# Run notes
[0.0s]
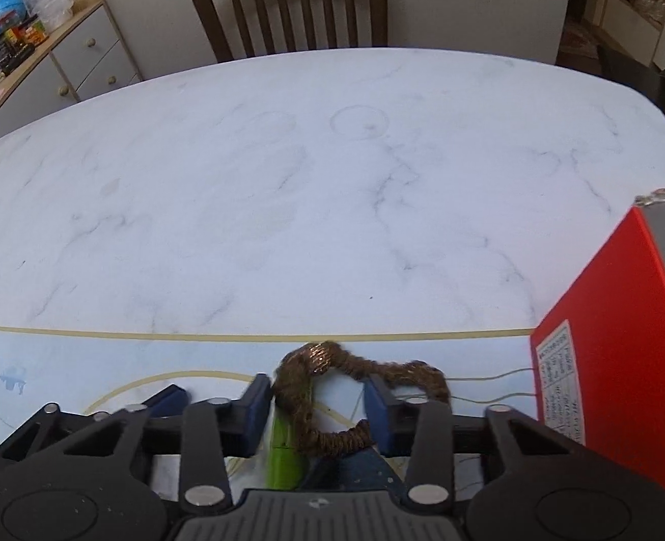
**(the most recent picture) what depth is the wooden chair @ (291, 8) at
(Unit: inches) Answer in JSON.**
{"result_in": 31}

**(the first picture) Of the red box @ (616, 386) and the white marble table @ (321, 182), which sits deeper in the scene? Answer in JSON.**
{"result": "white marble table"}

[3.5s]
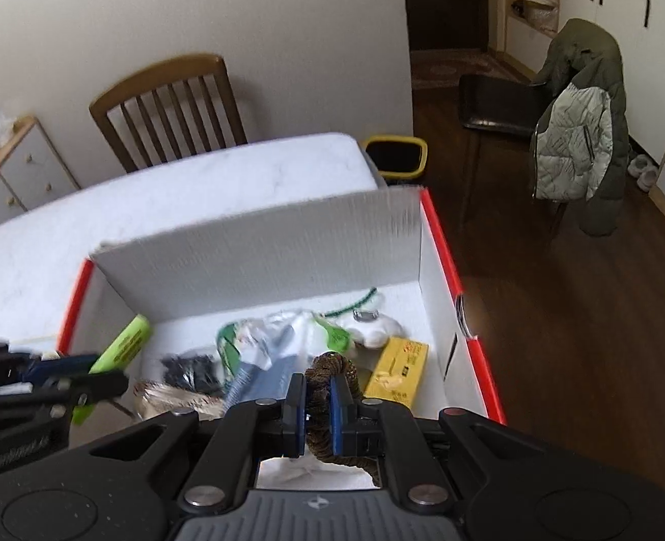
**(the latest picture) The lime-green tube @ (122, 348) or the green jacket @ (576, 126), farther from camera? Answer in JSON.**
{"result": "green jacket"}

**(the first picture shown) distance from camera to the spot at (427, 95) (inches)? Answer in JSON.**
{"result_in": 11}

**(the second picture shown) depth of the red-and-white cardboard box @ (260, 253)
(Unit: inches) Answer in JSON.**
{"result_in": 12}

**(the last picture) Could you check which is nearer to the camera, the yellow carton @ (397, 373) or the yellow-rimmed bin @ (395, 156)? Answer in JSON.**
{"result": "yellow carton"}

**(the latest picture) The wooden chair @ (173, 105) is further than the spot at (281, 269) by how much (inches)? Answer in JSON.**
{"result_in": 27}

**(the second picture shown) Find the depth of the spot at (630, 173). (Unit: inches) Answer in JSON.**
{"result_in": 57}

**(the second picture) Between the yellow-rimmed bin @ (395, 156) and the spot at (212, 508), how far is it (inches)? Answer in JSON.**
{"result_in": 53}

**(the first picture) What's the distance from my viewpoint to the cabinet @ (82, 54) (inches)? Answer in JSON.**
{"result_in": 27}

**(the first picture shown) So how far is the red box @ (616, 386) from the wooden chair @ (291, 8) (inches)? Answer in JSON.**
{"result_in": 39}

